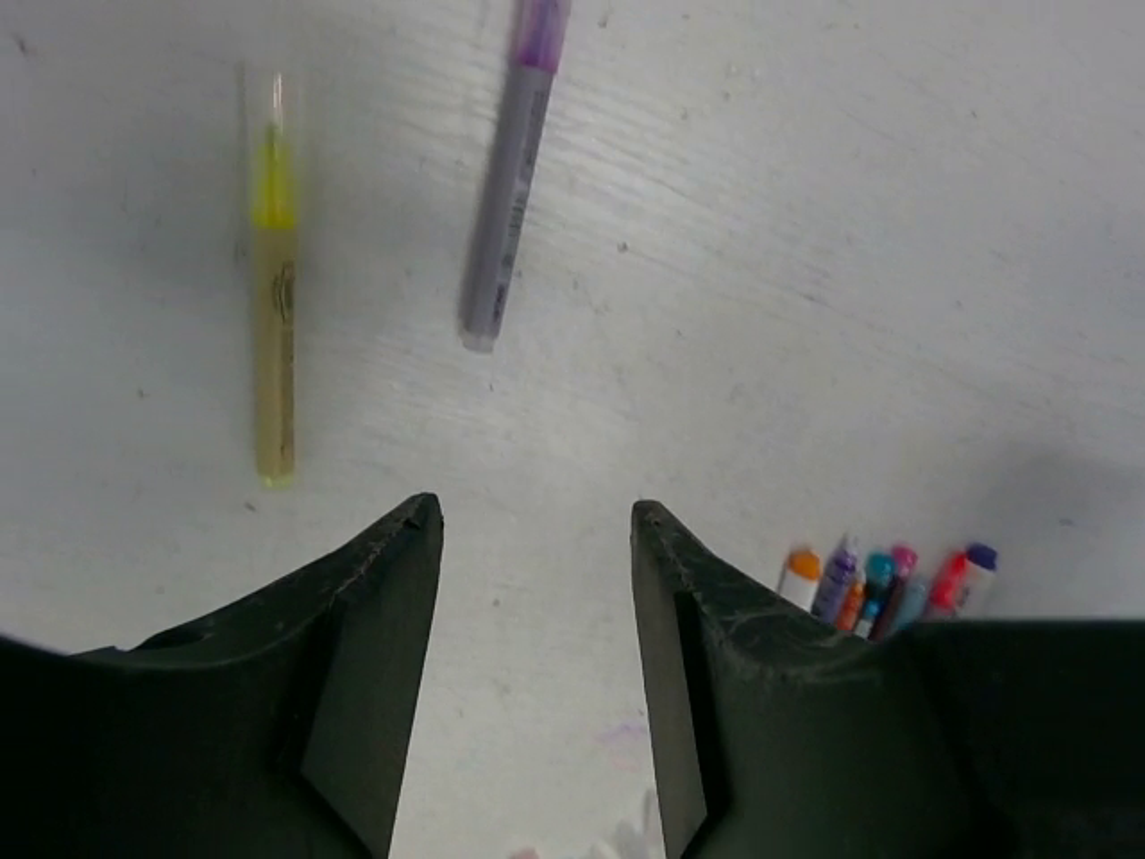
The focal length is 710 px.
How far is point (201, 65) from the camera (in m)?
0.177
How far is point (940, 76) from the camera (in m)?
0.223
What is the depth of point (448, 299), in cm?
21.6
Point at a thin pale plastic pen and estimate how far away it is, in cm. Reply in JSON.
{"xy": [269, 97], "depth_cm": 18.3}
